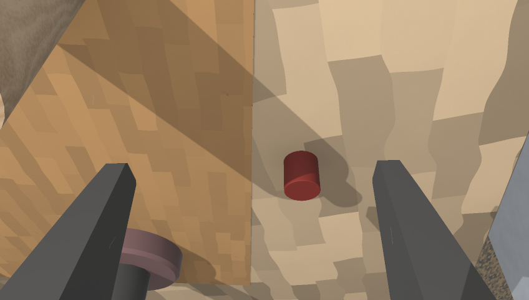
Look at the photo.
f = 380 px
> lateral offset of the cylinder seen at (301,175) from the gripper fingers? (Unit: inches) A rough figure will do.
1 in right
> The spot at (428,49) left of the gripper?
no
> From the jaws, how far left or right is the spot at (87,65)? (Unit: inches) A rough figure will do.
3 in left
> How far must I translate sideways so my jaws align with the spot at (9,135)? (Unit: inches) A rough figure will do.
6 in left
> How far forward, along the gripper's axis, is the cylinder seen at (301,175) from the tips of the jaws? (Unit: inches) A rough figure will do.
~2 in
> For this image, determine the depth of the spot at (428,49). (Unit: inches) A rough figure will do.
~7 in
